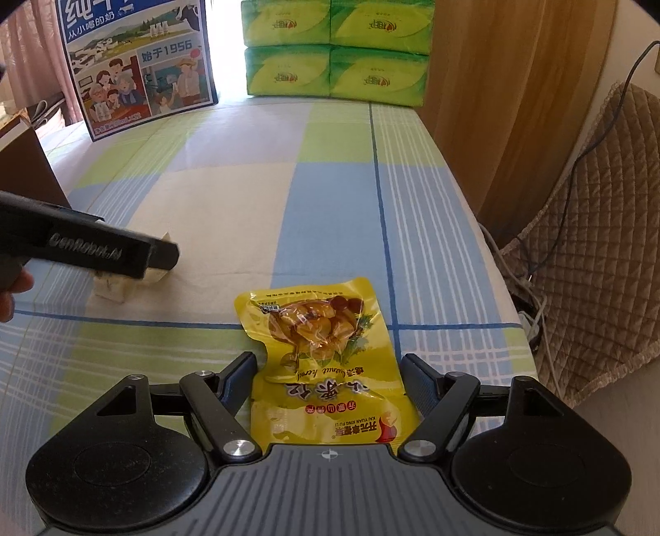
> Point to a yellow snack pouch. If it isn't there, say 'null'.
322,351
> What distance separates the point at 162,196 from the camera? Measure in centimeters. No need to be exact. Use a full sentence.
The camera's distance to the point at 162,196 comes out to 25 cm.
